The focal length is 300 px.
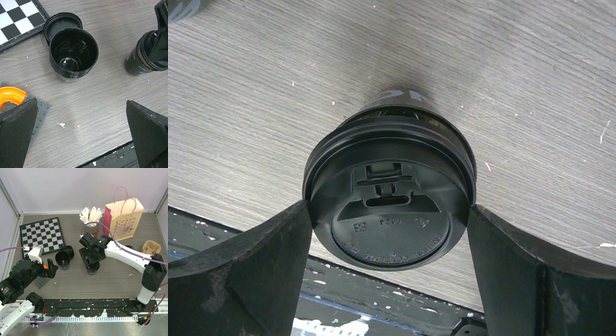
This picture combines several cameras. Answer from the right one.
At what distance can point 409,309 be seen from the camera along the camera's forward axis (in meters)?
0.368

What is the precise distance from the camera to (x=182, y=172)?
0.288 metres

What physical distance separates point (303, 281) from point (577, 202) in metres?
0.305

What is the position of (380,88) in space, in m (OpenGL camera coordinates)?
(-0.009, 0.063, -0.240)

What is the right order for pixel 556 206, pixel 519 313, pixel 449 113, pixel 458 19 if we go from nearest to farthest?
1. pixel 519 313
2. pixel 458 19
3. pixel 449 113
4. pixel 556 206

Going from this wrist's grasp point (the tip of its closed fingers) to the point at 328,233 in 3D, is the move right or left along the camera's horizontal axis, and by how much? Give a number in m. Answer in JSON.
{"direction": "left", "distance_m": 0.029}

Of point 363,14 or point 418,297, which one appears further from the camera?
point 418,297

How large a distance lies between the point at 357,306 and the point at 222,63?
300mm

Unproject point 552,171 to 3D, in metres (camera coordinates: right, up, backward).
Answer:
(0.145, -0.003, -0.269)

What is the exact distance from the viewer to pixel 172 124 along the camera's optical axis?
264 mm

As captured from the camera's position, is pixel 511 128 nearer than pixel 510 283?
No

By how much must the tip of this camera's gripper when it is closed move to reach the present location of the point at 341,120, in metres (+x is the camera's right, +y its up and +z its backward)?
(-0.041, 0.059, -0.106)

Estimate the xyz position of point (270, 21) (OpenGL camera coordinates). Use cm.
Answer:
(-8.8, 10.6, -22.1)

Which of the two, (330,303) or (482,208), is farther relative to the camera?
(330,303)

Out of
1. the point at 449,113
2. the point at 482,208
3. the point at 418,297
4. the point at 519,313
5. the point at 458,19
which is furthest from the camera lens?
the point at 418,297

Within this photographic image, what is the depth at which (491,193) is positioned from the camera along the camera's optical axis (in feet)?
0.928

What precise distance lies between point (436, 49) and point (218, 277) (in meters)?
0.206

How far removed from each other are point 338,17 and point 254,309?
0.648 feet

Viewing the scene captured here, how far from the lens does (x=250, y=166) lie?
0.281m

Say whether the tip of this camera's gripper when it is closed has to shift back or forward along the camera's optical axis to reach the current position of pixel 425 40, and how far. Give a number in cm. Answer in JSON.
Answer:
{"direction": "forward", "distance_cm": 7.2}

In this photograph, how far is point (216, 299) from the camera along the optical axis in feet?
0.221

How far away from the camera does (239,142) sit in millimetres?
269

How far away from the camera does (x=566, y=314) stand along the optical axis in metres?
0.063

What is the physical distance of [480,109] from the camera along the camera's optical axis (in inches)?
9.63

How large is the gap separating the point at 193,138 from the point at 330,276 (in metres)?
0.200

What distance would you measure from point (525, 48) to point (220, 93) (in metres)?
0.241

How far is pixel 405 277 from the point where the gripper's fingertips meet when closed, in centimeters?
22.0
